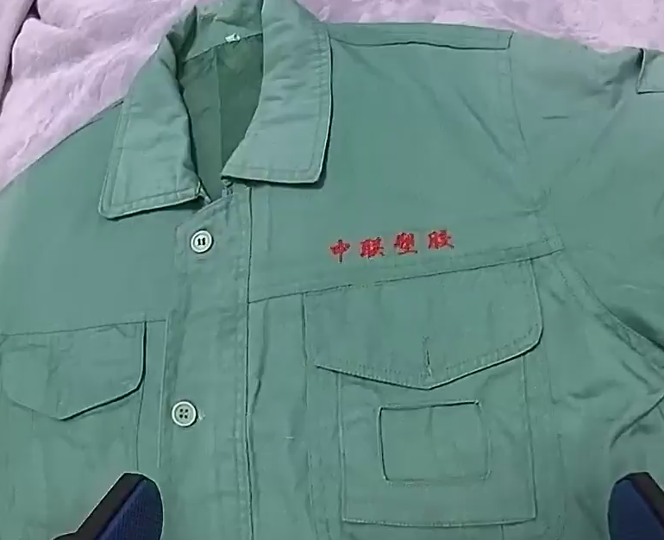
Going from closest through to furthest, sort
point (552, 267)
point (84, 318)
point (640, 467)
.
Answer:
point (640, 467) → point (552, 267) → point (84, 318)

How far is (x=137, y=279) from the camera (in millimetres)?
354

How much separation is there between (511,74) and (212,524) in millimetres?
340

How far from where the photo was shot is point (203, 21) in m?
0.392

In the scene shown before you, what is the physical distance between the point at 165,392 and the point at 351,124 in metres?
0.212

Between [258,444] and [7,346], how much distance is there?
0.245 m

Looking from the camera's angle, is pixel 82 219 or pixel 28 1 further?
pixel 28 1

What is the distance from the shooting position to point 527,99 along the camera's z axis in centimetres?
31.5

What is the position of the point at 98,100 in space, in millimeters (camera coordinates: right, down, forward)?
(-208, -153, 420)

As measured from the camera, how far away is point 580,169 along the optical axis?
0.948ft

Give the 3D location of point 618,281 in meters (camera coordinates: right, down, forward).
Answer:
(0.157, 0.004, 0.260)

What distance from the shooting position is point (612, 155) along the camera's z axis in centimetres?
28.4

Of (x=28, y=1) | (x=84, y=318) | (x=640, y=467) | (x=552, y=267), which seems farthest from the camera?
(x=28, y=1)

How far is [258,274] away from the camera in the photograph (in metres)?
0.330

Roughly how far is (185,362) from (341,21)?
0.270 meters

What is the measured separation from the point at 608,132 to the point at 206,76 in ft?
0.950

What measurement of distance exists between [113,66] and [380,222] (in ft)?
0.969

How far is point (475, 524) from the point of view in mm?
238

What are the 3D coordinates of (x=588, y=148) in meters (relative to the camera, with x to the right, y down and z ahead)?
(0.154, -0.078, 0.291)

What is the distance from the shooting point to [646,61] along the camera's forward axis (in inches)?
11.13

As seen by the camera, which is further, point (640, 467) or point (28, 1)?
point (28, 1)

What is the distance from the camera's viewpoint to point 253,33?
0.380 m

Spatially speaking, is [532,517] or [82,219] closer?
[532,517]
